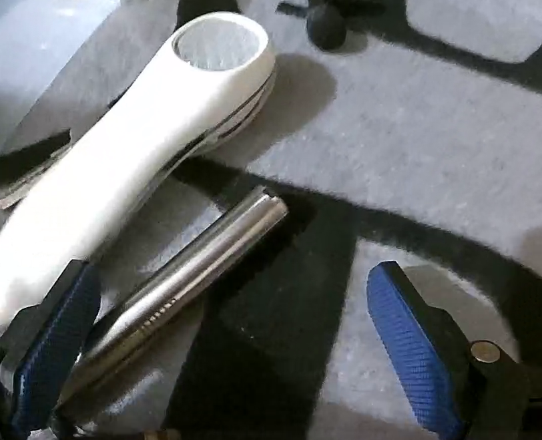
1. I'd like to know which is nearer the camera: point column 189, row 338 or point column 324, row 97.
point column 189, row 338
2. I'd like to know which is nearer the camera: point column 540, row 343 or point column 507, row 83.
point column 540, row 343
3. I'd like to know which is nearer the camera: point column 31, row 270 or point column 434, row 296.
point column 31, row 270
4. How far is point column 507, row 83 located from point column 331, row 45 (cm)?
9.9
